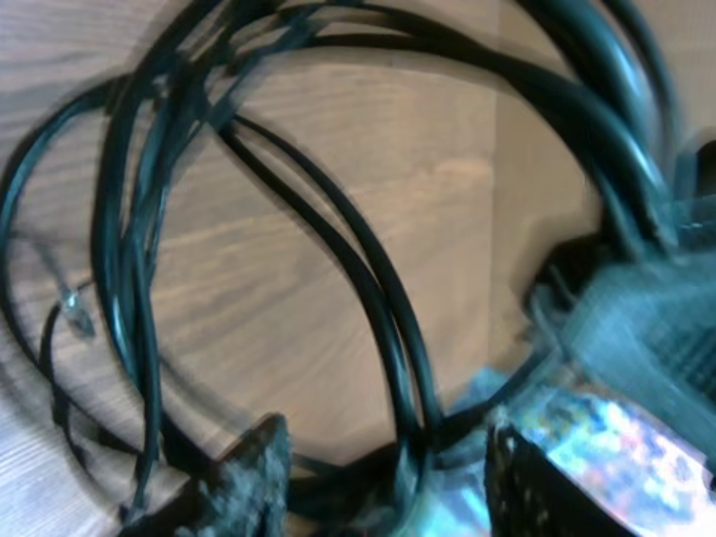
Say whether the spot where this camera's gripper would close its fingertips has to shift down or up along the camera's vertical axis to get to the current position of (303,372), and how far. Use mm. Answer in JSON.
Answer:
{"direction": "down", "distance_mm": 71}

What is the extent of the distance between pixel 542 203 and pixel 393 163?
401 mm

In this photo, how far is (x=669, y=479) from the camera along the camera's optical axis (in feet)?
2.877

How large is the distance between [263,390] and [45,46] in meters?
0.303

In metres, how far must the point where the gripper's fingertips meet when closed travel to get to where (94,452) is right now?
0.304

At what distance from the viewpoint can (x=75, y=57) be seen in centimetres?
28.3

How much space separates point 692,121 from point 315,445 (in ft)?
2.314

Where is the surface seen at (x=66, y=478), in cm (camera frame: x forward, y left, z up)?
(31.3, 18.1, -13.1)

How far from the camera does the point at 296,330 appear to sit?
18.74 inches

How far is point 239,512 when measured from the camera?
6.7cm

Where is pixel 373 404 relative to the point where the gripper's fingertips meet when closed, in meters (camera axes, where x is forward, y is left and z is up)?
(0.530, -0.015, -0.142)

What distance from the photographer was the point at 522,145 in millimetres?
847

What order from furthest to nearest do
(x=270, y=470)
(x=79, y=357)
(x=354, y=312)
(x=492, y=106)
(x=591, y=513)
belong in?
(x=492, y=106) > (x=354, y=312) > (x=79, y=357) > (x=270, y=470) > (x=591, y=513)

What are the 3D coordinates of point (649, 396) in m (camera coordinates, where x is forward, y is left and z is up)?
(0.091, -0.057, -0.025)

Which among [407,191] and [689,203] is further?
[407,191]

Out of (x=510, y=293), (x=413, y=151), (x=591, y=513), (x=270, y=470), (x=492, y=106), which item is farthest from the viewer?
(x=510, y=293)

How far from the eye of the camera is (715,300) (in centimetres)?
8.2

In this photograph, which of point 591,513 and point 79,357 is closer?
point 591,513

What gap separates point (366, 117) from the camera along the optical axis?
1.704 feet

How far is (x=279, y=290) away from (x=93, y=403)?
0.175m

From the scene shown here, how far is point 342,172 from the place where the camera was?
501 millimetres

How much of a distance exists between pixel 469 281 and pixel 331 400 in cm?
39.6

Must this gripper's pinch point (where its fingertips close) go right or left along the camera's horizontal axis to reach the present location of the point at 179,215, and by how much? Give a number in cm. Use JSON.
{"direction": "left", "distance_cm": 13.2}

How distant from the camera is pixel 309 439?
1.708 ft

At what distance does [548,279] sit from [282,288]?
38.4cm

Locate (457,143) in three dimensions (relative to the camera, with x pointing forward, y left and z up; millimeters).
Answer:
(724, -150, 188)

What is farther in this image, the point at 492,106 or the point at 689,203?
the point at 492,106
